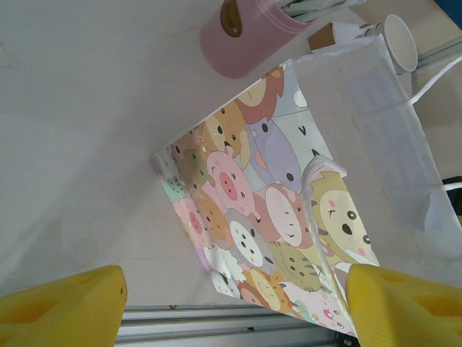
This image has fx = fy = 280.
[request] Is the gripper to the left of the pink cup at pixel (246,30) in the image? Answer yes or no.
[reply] Yes.
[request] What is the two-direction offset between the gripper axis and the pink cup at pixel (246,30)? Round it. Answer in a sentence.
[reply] Aligning the claw with the pink cup at pixel (246,30) in gripper coordinates takes 2 cm to the right and 8 cm up.
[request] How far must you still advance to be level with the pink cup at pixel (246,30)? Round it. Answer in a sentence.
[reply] The approach-axis offset between the TCP and the pink cup at pixel (246,30) is 35 cm.
